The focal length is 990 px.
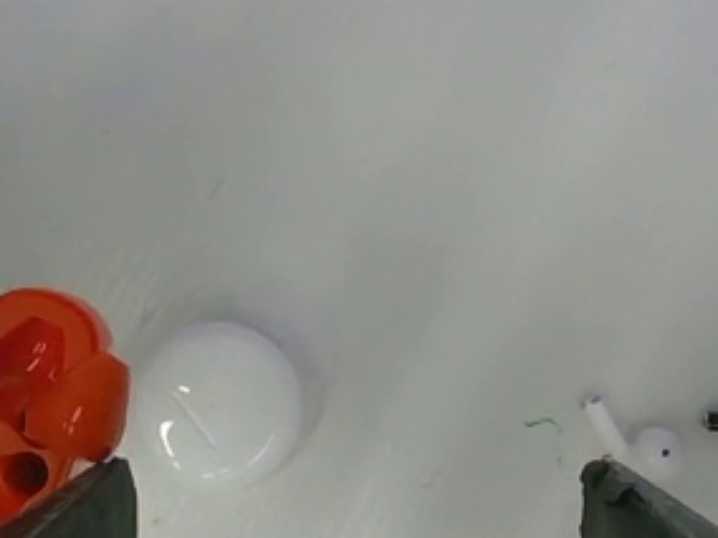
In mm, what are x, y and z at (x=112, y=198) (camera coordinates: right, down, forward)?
(-75, -21, 306)

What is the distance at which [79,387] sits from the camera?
15.1 centimetres

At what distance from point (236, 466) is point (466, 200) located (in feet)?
0.35

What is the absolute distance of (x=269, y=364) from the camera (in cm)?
28.3

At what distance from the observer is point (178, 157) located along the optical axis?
1.008 feet

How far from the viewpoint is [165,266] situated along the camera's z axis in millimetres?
302

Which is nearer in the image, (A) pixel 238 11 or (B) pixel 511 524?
(B) pixel 511 524

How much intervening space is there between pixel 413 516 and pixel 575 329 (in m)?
0.07

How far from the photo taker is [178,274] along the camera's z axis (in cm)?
30.2

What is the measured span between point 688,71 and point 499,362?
0.11 metres

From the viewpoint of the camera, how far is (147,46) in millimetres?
313

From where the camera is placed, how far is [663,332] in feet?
0.98

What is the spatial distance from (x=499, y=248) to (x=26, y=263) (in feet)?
0.47

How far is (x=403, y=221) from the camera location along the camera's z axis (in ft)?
1.00

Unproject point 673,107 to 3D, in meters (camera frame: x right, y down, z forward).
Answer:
(0.097, -0.049, 0.309)

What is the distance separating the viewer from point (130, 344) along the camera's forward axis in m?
0.30

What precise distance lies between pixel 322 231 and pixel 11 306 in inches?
6.26

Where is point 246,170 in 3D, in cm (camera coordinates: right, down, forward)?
(-3.4, -2.9, 30.7)

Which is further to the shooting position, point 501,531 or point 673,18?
point 673,18

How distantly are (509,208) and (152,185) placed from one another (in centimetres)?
10.9

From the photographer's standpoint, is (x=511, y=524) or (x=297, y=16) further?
(x=297, y=16)
